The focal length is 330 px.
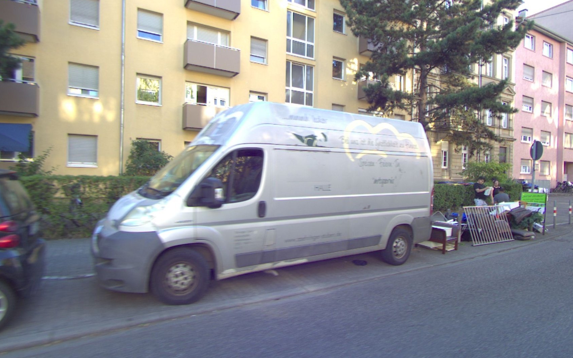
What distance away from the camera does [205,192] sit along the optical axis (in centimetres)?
402

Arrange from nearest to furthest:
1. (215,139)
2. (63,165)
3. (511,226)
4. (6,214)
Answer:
(6,214) → (215,139) → (511,226) → (63,165)

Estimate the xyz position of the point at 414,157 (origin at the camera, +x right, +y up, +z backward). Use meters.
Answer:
(2.46, 0.40, -6.38)

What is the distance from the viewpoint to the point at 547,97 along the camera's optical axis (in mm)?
34177

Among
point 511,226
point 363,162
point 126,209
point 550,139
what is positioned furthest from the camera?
point 550,139

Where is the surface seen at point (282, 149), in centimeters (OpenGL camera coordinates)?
(-6, 41, -477)

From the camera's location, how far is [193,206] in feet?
13.4

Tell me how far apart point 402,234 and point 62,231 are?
7.28 meters

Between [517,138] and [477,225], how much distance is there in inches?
1134

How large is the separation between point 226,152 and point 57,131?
12065mm

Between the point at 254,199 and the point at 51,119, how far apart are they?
1236cm

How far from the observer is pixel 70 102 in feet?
43.5

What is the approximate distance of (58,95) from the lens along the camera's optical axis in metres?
13.1

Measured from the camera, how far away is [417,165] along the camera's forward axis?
6.49 metres

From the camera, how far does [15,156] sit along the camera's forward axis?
41.2ft

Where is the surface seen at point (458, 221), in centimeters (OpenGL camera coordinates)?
(450, -107, -873)

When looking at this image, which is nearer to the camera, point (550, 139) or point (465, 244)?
point (465, 244)

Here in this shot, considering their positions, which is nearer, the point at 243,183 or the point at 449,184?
the point at 243,183

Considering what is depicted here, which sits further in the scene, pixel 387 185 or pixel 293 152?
pixel 387 185

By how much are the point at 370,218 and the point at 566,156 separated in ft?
137

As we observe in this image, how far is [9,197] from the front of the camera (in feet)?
11.5

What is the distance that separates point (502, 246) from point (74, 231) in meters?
10.1

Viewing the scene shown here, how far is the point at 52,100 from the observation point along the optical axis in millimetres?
12954
